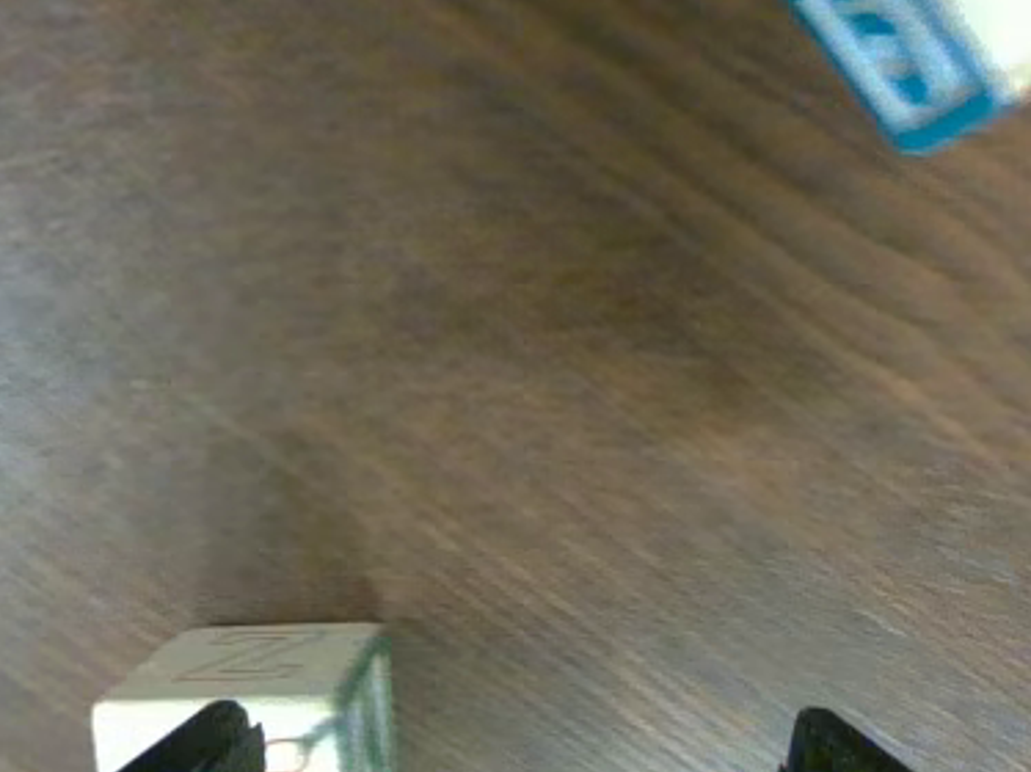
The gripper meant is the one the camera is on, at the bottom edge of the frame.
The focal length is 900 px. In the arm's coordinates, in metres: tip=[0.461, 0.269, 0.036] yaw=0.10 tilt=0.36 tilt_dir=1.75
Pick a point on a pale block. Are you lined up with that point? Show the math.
Pale block: at (307, 671)
Spot straight below the gripper: (524, 629)
Offset right in the picture ≈ -0.029 m
Offset up in the picture ≈ 0.000 m
Picture right, in the arm's axes = (cos(yaw), sin(yaw)) = (cos(0.10), sin(0.10)) = (0.995, 0.100)
Picture up, in the arm's axes = (-sin(yaw), cos(yaw)) = (-0.100, 0.995)
Move = offset right × picture right + offset up × picture up = -0.029 × (0.995, 0.100) + 0.000 × (-0.100, 0.995) = (-0.029, -0.003) m
Target = tip + move = (0.461, 0.269) + (-0.029, -0.003) = (0.432, 0.266) m
Distance to move = √((-0.029)² + (-0.003)²) = 0.029 m
Lined up (within 0.02 m)? 0.029 ≥ 0.02, so no
